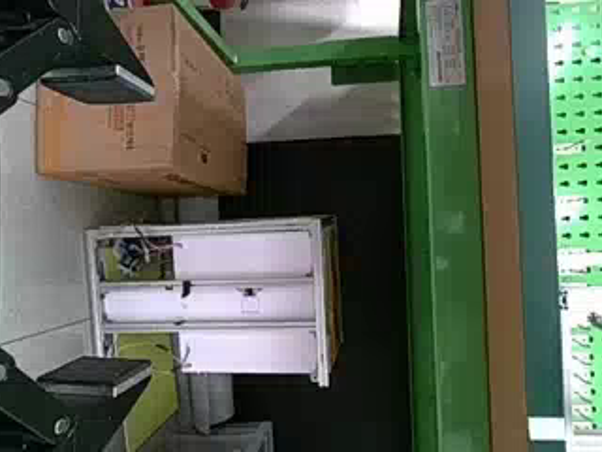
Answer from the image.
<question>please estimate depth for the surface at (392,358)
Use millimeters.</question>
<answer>1209 millimeters</answer>
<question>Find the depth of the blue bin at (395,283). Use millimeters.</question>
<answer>I'd need a view that shows the blue bin, and this one doesn't.</answer>
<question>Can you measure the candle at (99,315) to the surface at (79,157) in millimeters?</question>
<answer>The camera can't see the candle from here.</answer>
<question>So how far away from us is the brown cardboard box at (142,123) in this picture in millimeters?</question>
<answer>789 millimeters</answer>
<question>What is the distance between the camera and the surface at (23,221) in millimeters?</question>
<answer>809 millimeters</answer>
